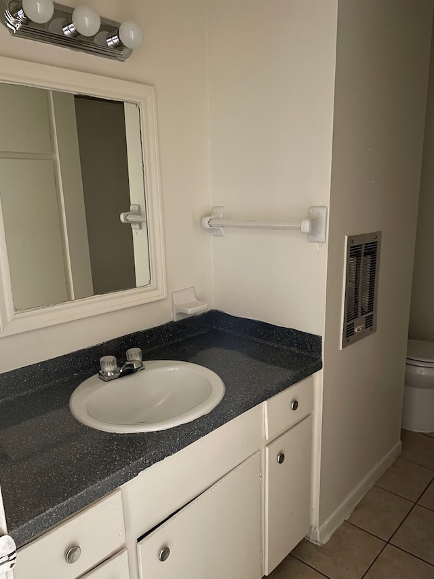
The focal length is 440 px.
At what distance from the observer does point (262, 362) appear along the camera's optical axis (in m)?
1.48

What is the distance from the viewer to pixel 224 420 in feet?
3.84

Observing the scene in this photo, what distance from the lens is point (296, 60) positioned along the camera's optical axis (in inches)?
55.3

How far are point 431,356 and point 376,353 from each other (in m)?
0.70

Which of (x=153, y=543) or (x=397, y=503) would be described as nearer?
(x=153, y=543)

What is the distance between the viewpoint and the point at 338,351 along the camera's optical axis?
5.21 ft

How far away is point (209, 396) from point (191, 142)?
0.96 m

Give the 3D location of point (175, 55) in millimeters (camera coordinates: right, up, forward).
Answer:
(-147, 820, 1552)

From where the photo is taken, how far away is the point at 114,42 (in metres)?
1.31

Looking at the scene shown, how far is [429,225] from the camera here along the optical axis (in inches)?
103

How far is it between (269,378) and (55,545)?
2.40 ft

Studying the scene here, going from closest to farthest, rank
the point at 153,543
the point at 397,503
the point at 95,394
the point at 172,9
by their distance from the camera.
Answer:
the point at 153,543 → the point at 95,394 → the point at 172,9 → the point at 397,503

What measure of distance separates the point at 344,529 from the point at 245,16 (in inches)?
76.8

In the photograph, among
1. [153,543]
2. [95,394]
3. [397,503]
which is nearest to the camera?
[153,543]

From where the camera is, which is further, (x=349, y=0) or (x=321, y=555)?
(x=321, y=555)

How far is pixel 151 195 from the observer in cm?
154

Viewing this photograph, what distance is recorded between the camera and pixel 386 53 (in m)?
1.54

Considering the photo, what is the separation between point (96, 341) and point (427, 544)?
1460 millimetres

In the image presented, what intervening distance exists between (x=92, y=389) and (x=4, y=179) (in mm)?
632

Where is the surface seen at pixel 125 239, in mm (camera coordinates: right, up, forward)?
(-315, 172, 1515)

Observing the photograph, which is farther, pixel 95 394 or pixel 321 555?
pixel 321 555

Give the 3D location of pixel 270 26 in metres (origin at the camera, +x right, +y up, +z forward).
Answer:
(0.18, 0.86, 1.45)

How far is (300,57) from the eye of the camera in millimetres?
1392
